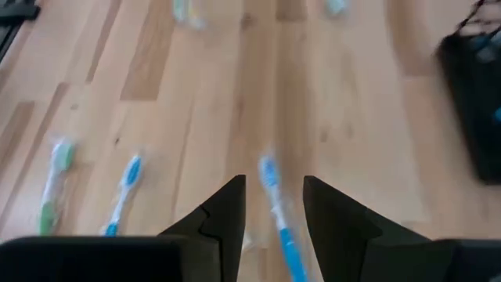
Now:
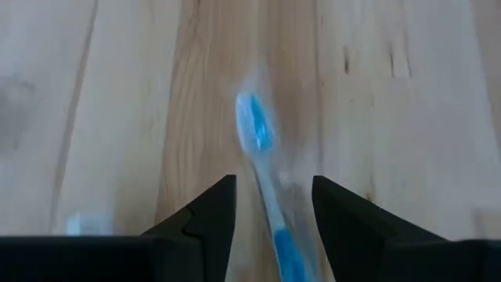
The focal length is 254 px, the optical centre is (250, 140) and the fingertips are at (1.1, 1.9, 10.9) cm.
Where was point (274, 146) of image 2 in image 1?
[279, 184]
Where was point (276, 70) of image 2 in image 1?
[281, 143]
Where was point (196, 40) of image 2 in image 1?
[240, 128]
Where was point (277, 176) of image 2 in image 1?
[281, 199]
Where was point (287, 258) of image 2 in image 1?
[287, 244]
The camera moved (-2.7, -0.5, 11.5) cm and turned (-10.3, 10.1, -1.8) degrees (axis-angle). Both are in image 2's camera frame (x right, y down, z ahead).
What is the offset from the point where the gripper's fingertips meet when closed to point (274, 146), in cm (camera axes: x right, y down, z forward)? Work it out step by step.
Match in image 1: (279, 184)
Lens distortion: small
With the camera's turn undone = (279, 184) rotated by (10.3, -10.1, 1.8) degrees = (233, 138)
Shift in x = 233 - 274 = -41 px
Pixels from centre = 233 - 250 = -17 px
Depth = (focal length × move right - pixels from centre × move ahead) / shift = (254 × (-2.7) - (-17) × 11.5) / (-41) = (-685.8 - (-195.5)) / (-41) = -490.3 / (-41) = 12.0 cm
Right of the camera = (x - centre x) × depth / focal length = (274 - 250) × 12.0 / 254 = 1.1 cm
Down from the camera = (y - centre y) × depth / focal length = (146 - 140) × 12.0 / 254 = 0.3 cm
Offset = (right, down, depth) - fingertips = (1.1, 0.3, 12.0) - (1.1, 1.9, 10.9) = (0.0, -1.6, 1.1) cm
If I closed now, would that point be between the fingertips? no
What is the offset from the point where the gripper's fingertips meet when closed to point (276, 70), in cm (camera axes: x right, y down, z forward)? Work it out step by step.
Match in image 1: (281, 143)
Lens distortion: small
With the camera's turn undone = (281, 143) rotated by (10.3, -10.1, 1.8) degrees = (237, 97)
Shift in x = 237 - 276 = -39 px
Pixels from centre = 237 - 250 = -13 px
Depth = (focal length × move right - pixels from centre × move ahead) / shift = (254 × (-2.7) - (-13) × 11.5) / (-39) = (-685.8 - (-149.5)) / (-39) = -536.3 / (-39) = 13.8 cm
Right of the camera = (x - centre x) × depth / focal length = (276 - 250) × 13.8 / 254 = 1.4 cm
Down from the camera = (y - centre y) × depth / focal length = (70 - 140) × 13.8 / 254 = -3.8 cm
Offset = (right, down, depth) - fingertips = (1.4, -3.8, 13.8) - (1.1, 1.9, 10.9) = (0.3, -5.7, 2.9) cm
If I closed now, would that point be between the fingertips? no
